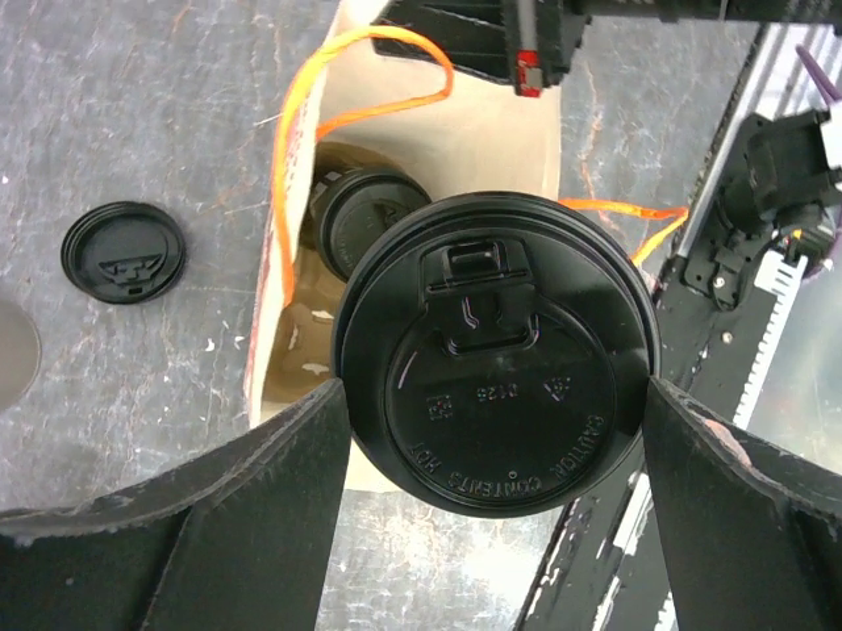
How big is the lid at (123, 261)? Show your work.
Real span ~ 8.9 cm
Opposite edges: (123, 201), (123, 303)
Apparent span = 303 - 201 = 102 px
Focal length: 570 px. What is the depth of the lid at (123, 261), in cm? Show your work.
Depth = focal length * real span / apparent span = 570 * 8.9 / 102 = 49.7 cm
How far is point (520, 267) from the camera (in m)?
0.14
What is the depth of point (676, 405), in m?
0.12
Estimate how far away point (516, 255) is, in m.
0.14
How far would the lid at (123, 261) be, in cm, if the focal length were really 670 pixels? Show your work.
Depth = focal length * real span / apparent span = 670 * 8.9 / 102 = 58.5 cm
